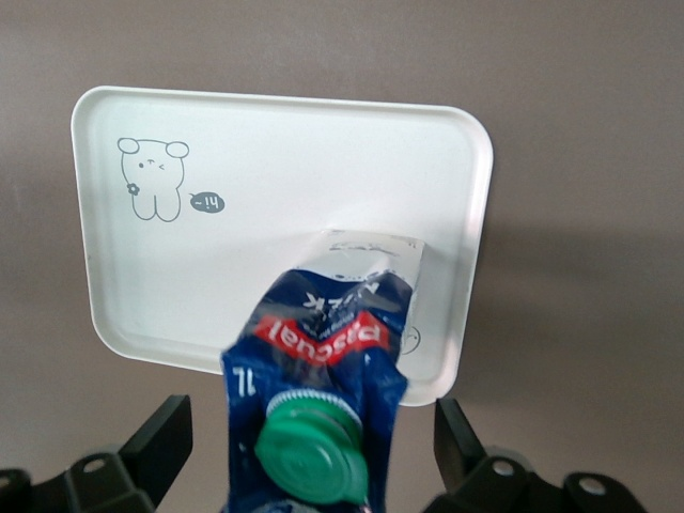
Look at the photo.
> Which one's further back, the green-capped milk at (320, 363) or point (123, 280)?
Point (123, 280)
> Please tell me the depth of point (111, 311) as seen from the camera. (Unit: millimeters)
About 363 millimetres
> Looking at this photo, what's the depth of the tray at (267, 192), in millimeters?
About 308 millimetres
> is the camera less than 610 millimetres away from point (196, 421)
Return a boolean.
True
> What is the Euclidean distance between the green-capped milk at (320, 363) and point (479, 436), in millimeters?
About 256 millimetres
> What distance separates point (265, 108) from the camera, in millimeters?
About 292 millimetres
